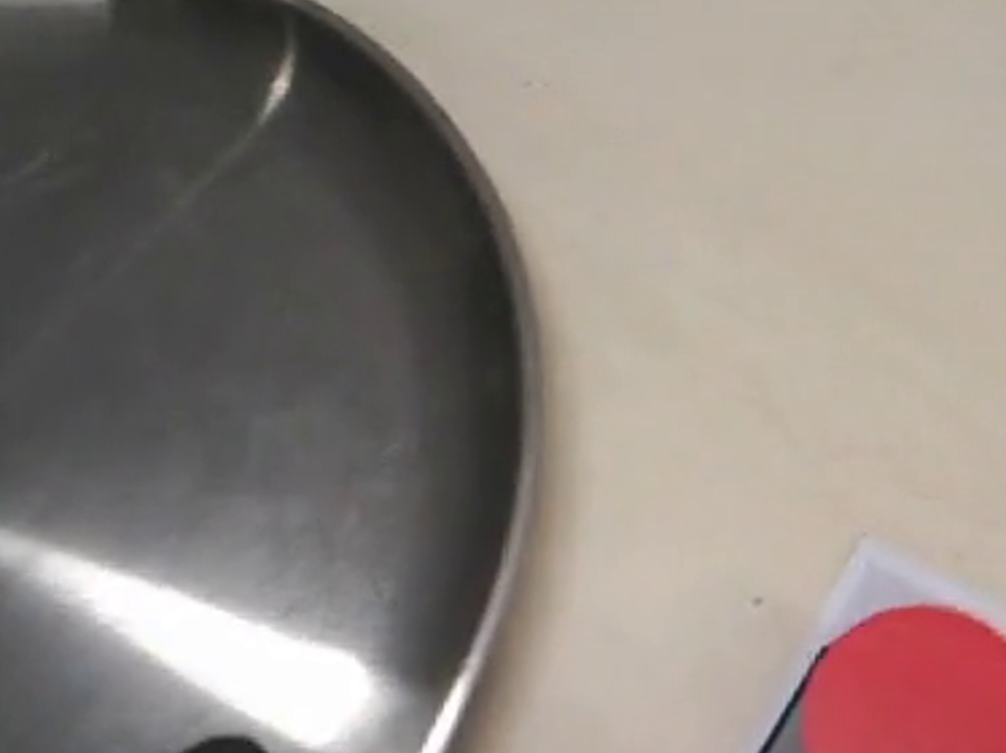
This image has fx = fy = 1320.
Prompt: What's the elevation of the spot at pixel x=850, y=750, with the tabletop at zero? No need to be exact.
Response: ~5 cm

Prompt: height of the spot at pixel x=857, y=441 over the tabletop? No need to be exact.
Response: ~0 cm

